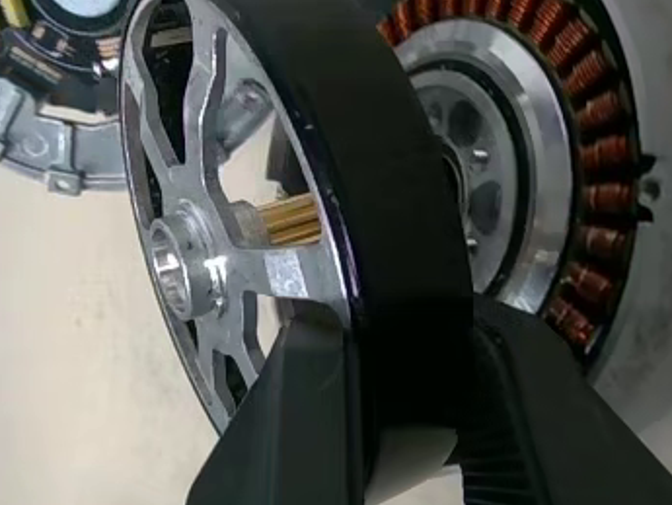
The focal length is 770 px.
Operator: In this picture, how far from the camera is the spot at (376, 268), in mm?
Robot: 82 millimetres
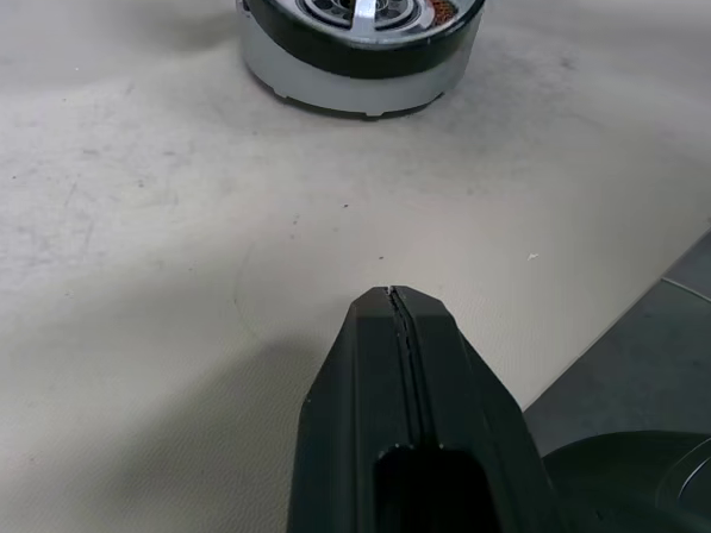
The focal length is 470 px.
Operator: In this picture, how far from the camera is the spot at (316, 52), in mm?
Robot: 153 millimetres
